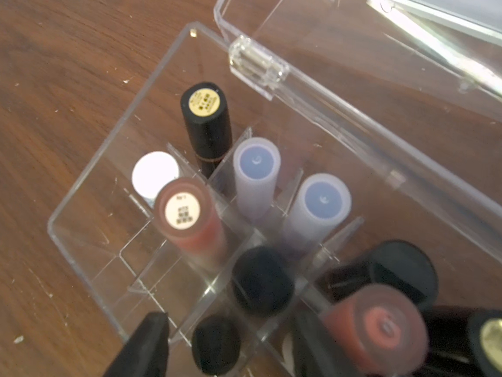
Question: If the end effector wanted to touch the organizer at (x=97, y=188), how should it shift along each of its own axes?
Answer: 8.5 cm to the left, 2.0 cm down and 11.1 cm forward.

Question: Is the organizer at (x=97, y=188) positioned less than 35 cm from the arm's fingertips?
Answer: Yes.

